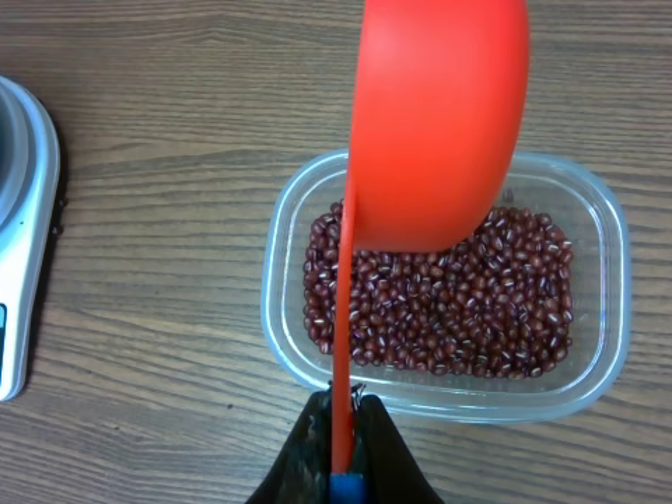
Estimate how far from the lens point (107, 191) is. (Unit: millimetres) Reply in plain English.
Depth: 323mm.
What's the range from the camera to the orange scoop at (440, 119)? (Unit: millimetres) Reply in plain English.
Estimated at 66mm.
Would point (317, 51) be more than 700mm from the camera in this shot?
No
